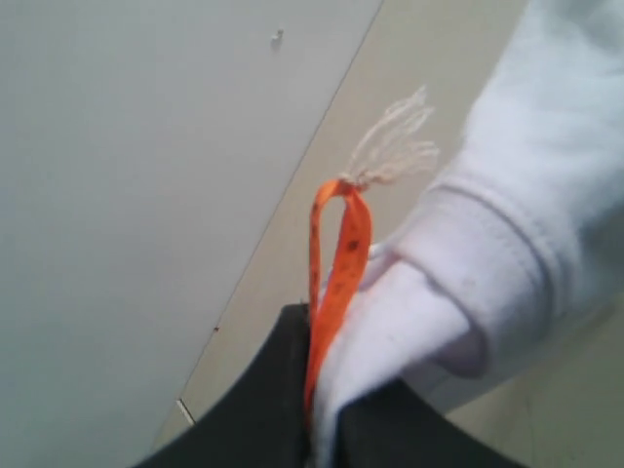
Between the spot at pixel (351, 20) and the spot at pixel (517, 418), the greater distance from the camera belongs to the spot at pixel (351, 20).
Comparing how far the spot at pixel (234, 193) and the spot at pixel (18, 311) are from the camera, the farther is the spot at pixel (234, 193).
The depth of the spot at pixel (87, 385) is 58.3 cm.
